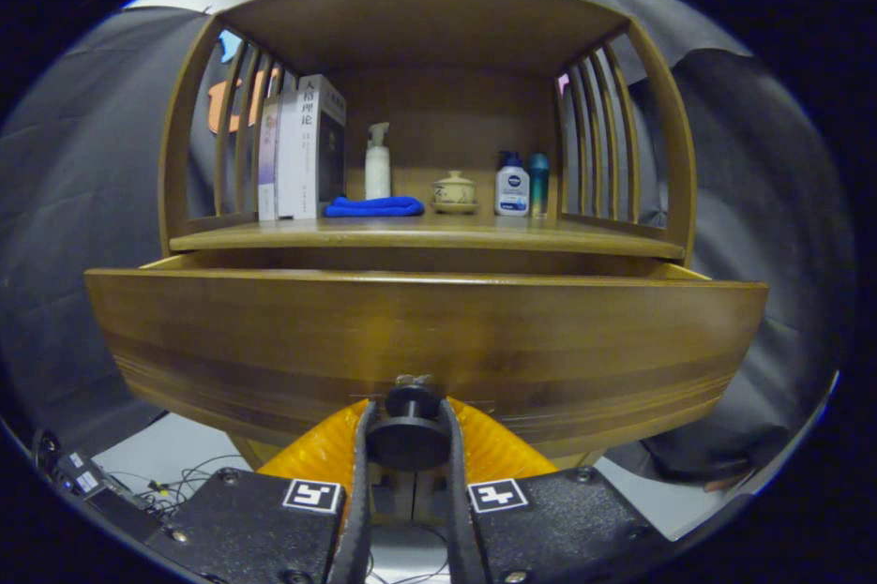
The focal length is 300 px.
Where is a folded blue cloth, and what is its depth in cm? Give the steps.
Location: (373, 207)
Opposite edges: (324, 208), (424, 206)
Span in the image = √((424 − 324)² + (208 − 206)²) = 100 px
Real span ≈ 14.7 cm
Distance from the camera = focal length × real span / span in the image = 300 × 14.7 / 100 = 44.1 cm
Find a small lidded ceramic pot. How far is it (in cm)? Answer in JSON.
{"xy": [453, 191], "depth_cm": 47.5}
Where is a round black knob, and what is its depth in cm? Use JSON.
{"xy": [409, 429], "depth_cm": 10.3}
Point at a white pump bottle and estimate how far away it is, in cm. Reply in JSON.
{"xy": [377, 162], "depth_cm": 49.8}
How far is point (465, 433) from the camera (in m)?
0.11
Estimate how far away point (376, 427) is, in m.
0.10
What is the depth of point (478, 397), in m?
0.14
